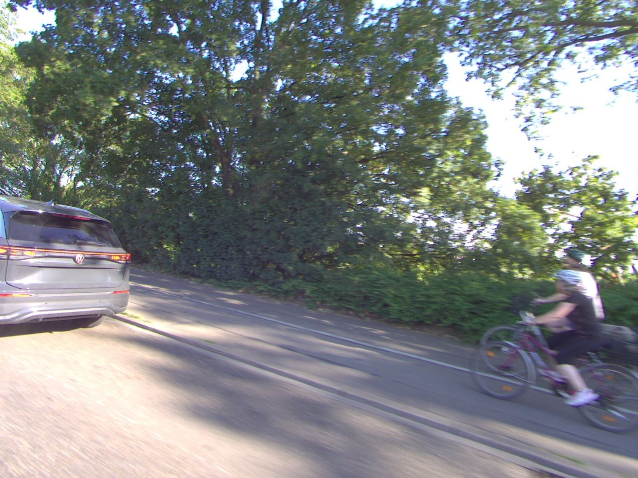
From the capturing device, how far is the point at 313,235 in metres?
9.48

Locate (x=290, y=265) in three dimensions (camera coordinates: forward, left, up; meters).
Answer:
(9.67, 0.72, -0.62)

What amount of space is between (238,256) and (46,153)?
68.6 feet

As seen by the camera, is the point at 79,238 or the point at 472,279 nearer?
the point at 79,238

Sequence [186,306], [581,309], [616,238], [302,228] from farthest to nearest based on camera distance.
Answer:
[616,238], [302,228], [186,306], [581,309]

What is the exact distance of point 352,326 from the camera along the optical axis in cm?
787

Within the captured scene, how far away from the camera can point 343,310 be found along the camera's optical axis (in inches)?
350

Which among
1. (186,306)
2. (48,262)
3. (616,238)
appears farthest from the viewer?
(616,238)

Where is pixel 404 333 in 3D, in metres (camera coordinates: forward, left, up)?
(7.69, -1.67, -1.77)

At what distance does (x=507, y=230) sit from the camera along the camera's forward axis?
921cm

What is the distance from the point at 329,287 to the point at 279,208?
241cm

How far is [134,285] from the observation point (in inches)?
174

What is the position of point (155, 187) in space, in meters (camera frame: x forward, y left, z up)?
(12.03, 5.05, 1.53)

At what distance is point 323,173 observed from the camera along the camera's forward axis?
9.34 metres

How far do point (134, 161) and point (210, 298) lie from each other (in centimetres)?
1042

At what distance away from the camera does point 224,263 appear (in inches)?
426

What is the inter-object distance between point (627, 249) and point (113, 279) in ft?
42.0

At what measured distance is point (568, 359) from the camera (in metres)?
4.23

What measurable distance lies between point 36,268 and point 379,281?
6.40 m

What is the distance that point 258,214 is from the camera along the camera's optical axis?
10409 millimetres

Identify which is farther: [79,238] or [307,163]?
[307,163]

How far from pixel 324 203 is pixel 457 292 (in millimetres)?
3596

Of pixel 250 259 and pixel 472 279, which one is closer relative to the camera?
pixel 472 279
